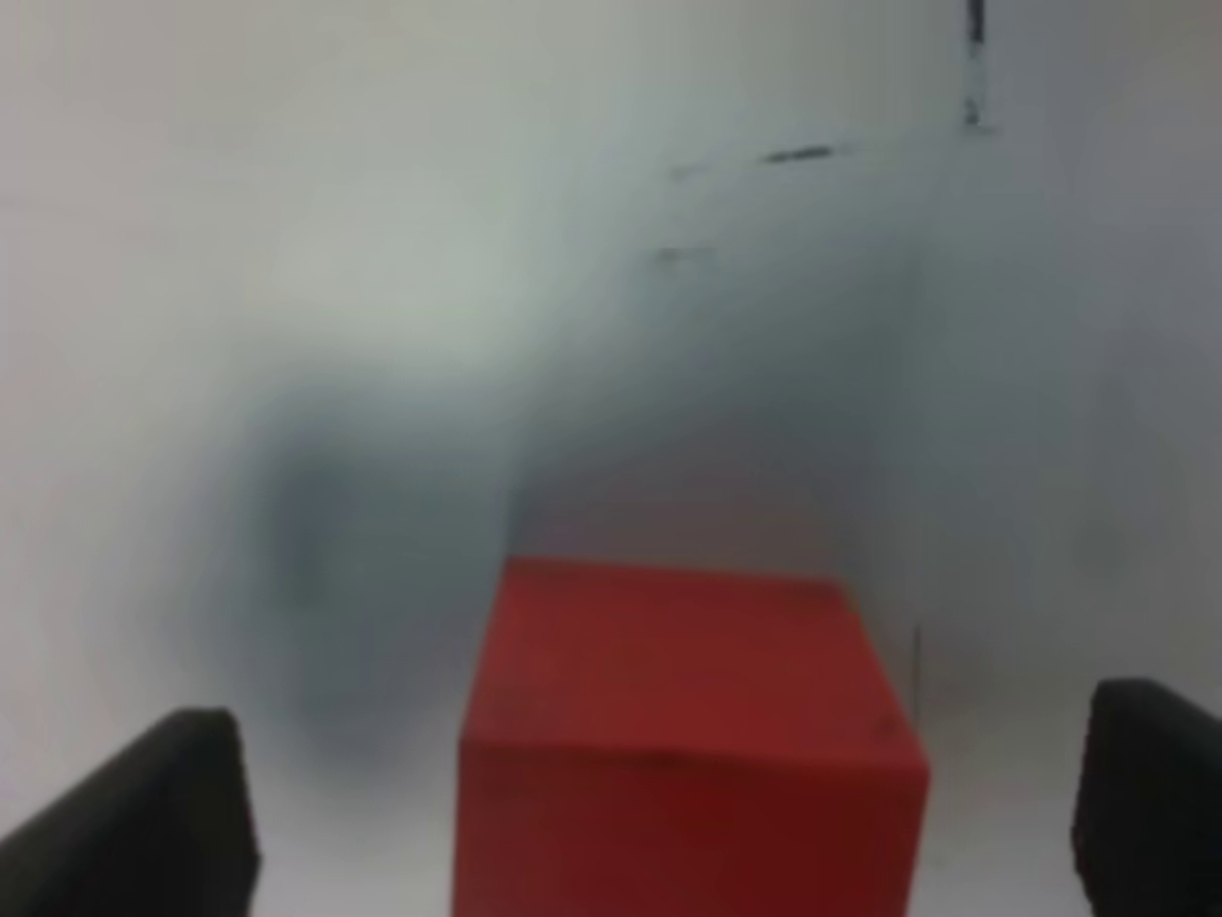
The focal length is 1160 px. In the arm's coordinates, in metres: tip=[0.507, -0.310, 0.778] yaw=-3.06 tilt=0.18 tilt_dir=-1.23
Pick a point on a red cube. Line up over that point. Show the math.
Red cube: pixel (688, 734)
Where the gripper would land: (639, 749)
Error right in the picture ≈ 0.004 m
Error up in the picture ≈ 0.010 m
Picture right, in the arm's axes = (cos(yaw), sin(yaw)) = (cos(-3.06), sin(-3.06)) = (-0.997, -0.082)
Picture up, in the arm's axes = (-sin(yaw), cos(yaw)) = (0.082, -0.997)
Move = error right × picture right + error up × picture up = 0.004 × (-0.997, -0.082) + 0.010 × (0.082, -0.997) = (-0.003, -0.010) m
Target = tip + move = (0.507, -0.310) + (-0.003, -0.010) = (0.504, -0.320) m
Distance to move = √((-0.003)² + (-0.010)²) = 0.010 m
Lined up before moving (within 0.02 m)? 0.010 < 0.02, so yes
